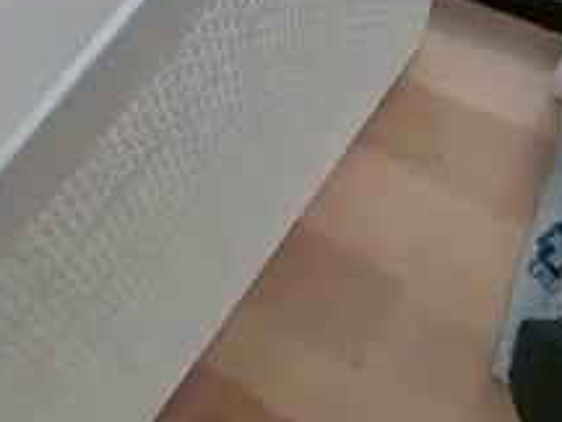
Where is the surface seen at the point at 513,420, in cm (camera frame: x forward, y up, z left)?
(32.9, -7.9, -8.7)

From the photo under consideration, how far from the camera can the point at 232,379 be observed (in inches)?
13.68

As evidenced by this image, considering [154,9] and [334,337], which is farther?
[334,337]

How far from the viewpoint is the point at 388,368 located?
0.344 meters

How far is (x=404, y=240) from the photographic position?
1.207ft

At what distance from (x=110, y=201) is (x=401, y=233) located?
0.196 metres

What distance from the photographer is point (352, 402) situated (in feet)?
1.112

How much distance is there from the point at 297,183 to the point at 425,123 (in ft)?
0.282

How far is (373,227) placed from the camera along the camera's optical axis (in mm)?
372

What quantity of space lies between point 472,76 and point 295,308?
0.136 m

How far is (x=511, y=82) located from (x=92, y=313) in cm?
24.9

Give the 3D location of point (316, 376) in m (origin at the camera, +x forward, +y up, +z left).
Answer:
(0.345, -0.067, -0.013)

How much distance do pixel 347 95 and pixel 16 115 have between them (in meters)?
0.169

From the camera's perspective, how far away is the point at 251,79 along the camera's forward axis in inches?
9.24

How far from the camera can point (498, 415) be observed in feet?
1.085

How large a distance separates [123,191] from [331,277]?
177mm

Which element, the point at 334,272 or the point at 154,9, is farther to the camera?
the point at 334,272

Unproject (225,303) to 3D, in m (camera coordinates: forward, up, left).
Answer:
(0.328, -0.036, 0.023)

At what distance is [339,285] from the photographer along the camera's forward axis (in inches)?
14.24

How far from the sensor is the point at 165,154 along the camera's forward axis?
0.691ft
